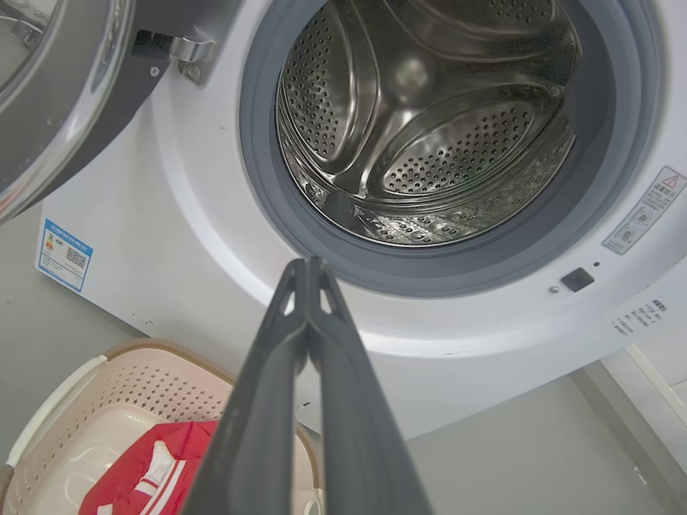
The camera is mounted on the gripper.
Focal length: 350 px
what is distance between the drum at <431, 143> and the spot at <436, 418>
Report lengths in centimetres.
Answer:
48.3
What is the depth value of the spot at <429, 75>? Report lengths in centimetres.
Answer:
61.6
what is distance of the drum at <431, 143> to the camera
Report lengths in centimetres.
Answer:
69.1
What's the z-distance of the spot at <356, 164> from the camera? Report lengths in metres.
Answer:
0.731
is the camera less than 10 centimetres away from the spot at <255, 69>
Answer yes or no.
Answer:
no
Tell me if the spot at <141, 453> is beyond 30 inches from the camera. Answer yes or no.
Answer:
no
